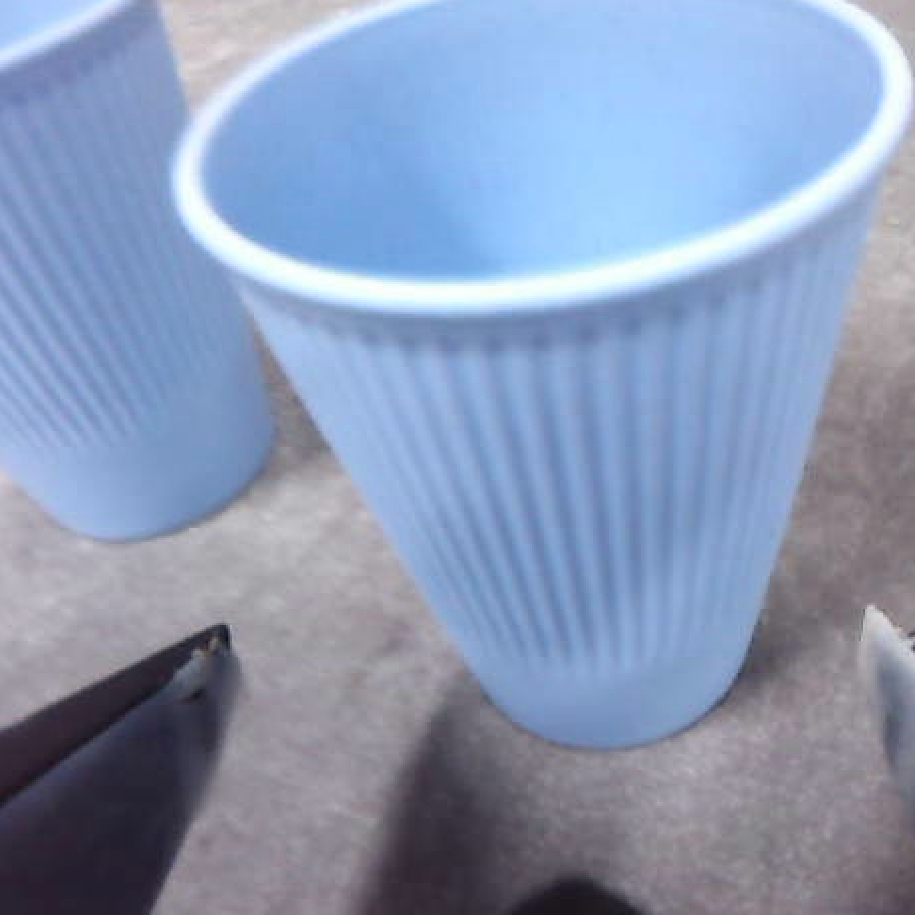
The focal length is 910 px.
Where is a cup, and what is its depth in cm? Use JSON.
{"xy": [537, 238], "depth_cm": 15.4}
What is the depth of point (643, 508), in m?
0.105
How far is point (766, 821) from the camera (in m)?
0.149
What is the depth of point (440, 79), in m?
0.134
